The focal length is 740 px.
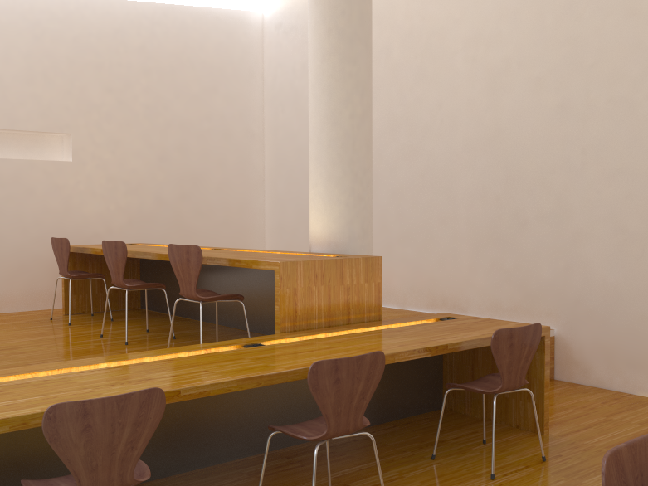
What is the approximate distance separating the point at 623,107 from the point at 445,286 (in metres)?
2.03

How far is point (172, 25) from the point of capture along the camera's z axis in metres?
7.49

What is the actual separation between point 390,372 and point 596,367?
179 centimetres

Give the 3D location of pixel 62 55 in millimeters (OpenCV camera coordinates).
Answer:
(-2431, -1748, 6757)

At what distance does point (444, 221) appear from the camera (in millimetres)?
6314

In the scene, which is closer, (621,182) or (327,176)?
(327,176)

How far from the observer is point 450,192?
626cm

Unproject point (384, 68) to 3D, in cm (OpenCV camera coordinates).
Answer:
(55, -160, 680)

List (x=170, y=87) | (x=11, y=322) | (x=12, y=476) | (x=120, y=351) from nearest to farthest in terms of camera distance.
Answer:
(x=12, y=476) < (x=120, y=351) < (x=11, y=322) < (x=170, y=87)

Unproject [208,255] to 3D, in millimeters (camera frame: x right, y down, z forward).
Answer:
(-713, 79, 4513)

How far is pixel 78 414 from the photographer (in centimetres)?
209

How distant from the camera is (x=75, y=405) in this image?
2.08m

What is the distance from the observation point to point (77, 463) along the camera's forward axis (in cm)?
212

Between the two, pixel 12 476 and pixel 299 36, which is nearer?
pixel 12 476

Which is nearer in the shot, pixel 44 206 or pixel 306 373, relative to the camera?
pixel 306 373

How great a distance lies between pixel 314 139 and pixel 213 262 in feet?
3.62

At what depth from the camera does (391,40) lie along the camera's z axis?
6.73 meters

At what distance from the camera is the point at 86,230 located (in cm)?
695

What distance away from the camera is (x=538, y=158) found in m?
5.61

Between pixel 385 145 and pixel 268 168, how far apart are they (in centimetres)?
184

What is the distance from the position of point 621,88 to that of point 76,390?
4144 mm

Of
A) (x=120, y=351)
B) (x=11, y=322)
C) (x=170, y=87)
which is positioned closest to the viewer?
(x=120, y=351)

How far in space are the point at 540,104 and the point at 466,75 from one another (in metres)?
0.76
